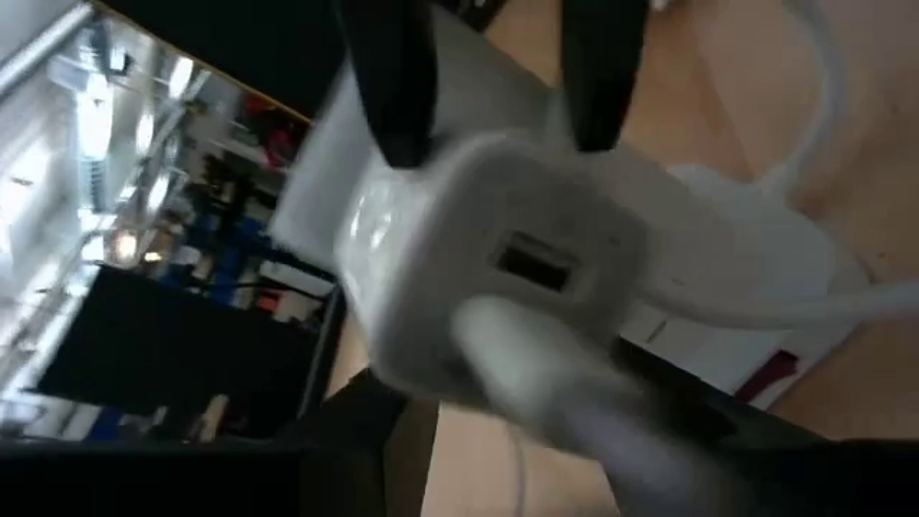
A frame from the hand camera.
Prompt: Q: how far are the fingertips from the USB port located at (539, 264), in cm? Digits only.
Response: 4.0

